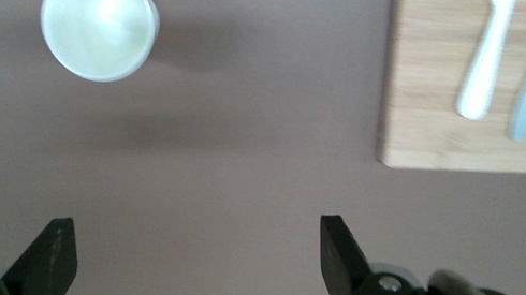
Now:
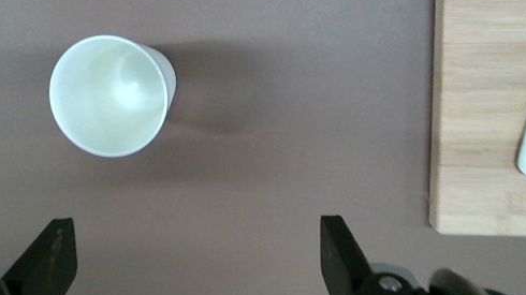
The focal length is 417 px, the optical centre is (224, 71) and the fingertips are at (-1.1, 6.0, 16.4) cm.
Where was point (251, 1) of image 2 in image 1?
out of view
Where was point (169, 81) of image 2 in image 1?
[154, 17]
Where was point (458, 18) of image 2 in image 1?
out of view
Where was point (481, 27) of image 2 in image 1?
out of view
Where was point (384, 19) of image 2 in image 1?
out of view
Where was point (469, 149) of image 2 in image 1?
[418, 93]
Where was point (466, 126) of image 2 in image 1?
[417, 72]
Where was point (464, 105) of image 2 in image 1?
[416, 53]
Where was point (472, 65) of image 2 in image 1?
[426, 18]
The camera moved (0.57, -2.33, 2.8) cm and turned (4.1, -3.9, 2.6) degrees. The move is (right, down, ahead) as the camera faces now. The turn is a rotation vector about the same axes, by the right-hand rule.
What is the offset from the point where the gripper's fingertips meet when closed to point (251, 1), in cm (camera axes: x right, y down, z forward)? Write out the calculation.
Same point in image 1: out of view, so can't triangulate
Depth ≈ 32.3 cm
Right of the camera = (x - centre x) × depth / focal length = (251 - 224) × 32.3 / 417 = 2.1 cm
Down from the camera = (y - centre y) × depth / focal length = (1 - 71) × 32.3 / 417 = -5.4 cm
From the fingertips = (right, down, depth) - fingertips = (2.1, -5.4, 32.3) - (-1.1, 6.0, 16.4) = (3.2, -11.4, 15.9) cm
Is that point where the fingertips would close? no
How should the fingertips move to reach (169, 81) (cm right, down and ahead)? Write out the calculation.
Same point in image 1: (154, 17)
Lens distortion: small
Corrected for the turn = (154, 17) rotated by (-4.1, 3.9, -2.6) degrees = (182, 50)
Shift in y = 50 - 81 = -31 px
Pixels from centre = 50 - 71 = -21 px
Depth = (focal length × move down - pixels from centre × move ahead) / shift = (417 × (-2.33) - (-21) × 2.8) / (-31) = (-971.61 - (-58.8)) / (-31) = -912.81 / (-31) = 29.4 cm
Right of the camera = (x - centre x) × depth / focal length = (169 - 224) × 29.4 / 417 = -3.9 cm
Down from the camera = (y - centre y) × depth / focal length = (81 - 71) × 29.4 / 417 = 0.7 cm
From the fingertips = (right, down, depth) - fingertips = (-3.9, 0.7, 29.4) - (-1.1, 6.0, 16.4) = (-2.8, -5.3, 13.0) cm
Is that point where the fingertips would close? no
